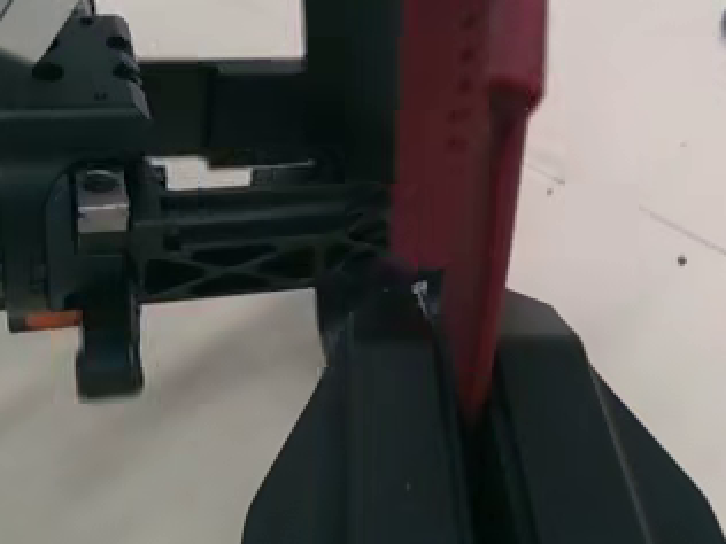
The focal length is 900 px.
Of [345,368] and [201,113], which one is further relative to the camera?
[201,113]

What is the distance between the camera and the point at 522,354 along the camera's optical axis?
0.240 ft

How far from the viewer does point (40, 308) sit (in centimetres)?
16.2

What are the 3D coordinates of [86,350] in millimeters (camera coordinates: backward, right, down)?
(-162, -49, 14)

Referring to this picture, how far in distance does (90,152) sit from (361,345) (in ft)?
0.315

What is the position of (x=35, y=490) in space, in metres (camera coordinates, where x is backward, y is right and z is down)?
(-0.227, -0.081, 0.054)

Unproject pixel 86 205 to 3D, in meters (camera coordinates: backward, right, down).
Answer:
(-0.151, -0.046, -0.011)

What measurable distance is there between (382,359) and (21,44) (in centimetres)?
9.4

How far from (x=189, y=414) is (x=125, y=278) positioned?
8.9cm

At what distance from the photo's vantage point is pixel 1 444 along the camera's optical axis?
235mm

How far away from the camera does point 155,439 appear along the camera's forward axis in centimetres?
23.8

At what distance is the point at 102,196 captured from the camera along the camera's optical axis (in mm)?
153

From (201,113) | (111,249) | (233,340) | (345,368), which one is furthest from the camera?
(233,340)

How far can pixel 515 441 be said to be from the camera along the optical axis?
0.218ft

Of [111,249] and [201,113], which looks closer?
[111,249]

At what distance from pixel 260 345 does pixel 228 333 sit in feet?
0.034

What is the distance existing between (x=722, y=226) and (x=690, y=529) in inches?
10.46

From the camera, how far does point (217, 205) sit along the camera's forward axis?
17.2 centimetres

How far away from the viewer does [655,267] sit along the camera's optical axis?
0.962 feet

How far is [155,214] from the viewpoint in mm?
163

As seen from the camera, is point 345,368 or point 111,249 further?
point 111,249

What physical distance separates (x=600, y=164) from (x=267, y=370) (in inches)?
5.93

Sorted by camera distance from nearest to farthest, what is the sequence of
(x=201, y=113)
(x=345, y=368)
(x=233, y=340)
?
(x=345, y=368) → (x=201, y=113) → (x=233, y=340)
